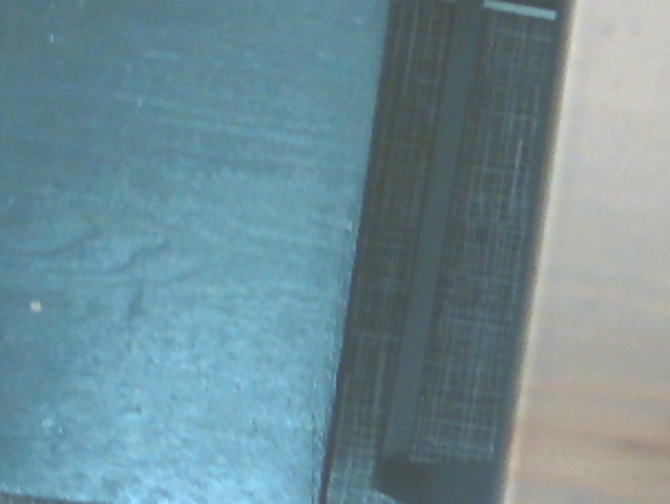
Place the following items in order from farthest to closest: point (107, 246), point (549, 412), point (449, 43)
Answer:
point (449, 43) > point (107, 246) > point (549, 412)

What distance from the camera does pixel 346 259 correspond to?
20.19 inches

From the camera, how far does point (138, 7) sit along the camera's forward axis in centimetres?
51.5

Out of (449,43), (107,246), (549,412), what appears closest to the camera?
(549,412)

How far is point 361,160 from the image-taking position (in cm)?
51.4

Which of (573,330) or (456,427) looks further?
(456,427)

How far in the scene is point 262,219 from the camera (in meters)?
0.51

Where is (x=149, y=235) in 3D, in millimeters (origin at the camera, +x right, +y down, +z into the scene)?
(-68, -6, 508)

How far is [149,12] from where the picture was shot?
1.689 ft

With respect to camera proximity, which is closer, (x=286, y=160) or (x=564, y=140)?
(x=564, y=140)

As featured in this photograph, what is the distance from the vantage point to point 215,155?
510 millimetres

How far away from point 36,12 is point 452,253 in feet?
1.59

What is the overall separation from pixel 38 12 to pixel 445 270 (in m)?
0.48

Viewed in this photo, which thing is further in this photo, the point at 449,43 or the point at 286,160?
the point at 449,43

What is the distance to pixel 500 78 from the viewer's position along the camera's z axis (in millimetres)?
958

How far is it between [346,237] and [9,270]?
0.402 feet

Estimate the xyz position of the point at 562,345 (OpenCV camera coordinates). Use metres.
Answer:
(0.040, 0.016, 0.234)

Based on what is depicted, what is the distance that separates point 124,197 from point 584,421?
0.31m

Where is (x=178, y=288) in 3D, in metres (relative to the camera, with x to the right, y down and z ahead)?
(-0.058, 0.014, 0.506)

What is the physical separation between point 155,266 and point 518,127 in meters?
0.50

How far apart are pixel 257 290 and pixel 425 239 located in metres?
0.43

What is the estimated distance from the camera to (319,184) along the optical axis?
1.674 ft

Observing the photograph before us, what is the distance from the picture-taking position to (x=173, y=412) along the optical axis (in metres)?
0.50
